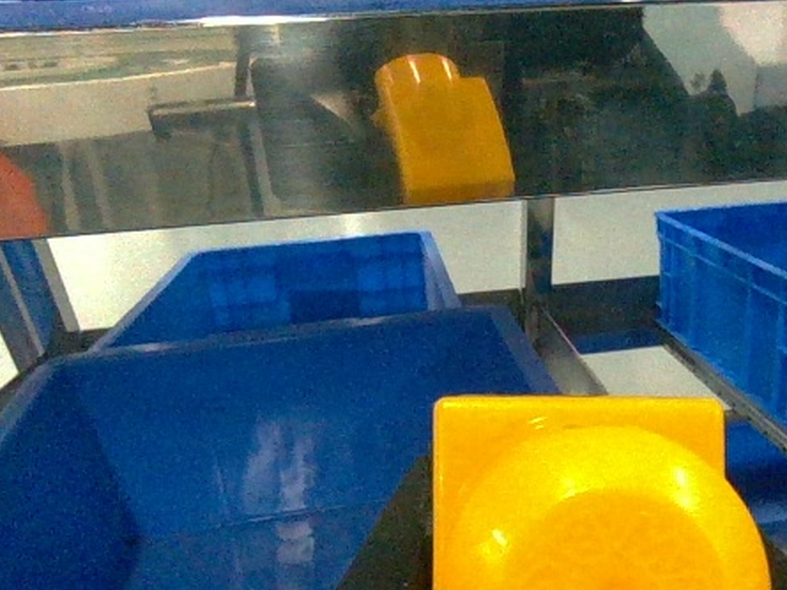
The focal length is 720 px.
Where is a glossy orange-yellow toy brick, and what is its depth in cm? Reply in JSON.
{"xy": [584, 564], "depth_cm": 6.2}
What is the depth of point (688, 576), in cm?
6.0
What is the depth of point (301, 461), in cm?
59.8
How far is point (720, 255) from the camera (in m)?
0.827
